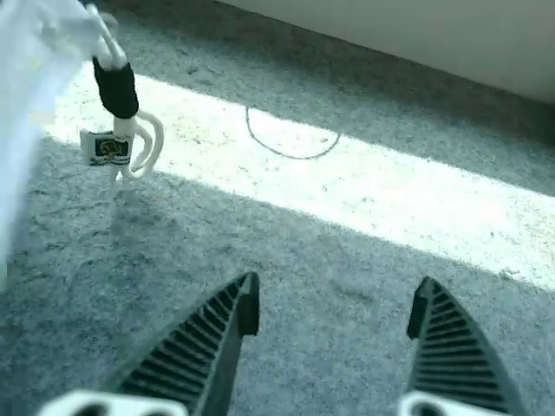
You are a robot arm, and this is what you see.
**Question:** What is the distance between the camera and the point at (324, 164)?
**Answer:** 35.5 cm

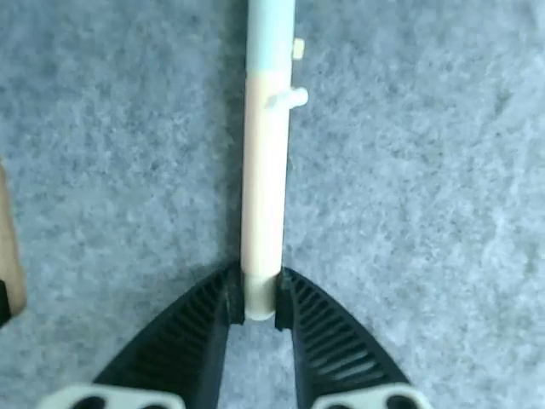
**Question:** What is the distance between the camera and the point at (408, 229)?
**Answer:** 12.4 cm

